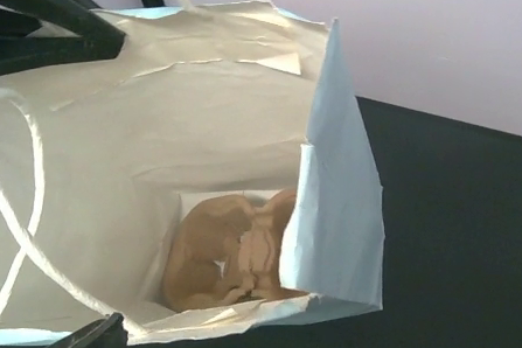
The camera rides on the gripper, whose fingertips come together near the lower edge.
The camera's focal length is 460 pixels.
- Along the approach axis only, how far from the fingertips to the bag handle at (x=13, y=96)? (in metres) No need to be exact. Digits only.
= 0.14
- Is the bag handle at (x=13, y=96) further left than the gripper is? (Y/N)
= Y
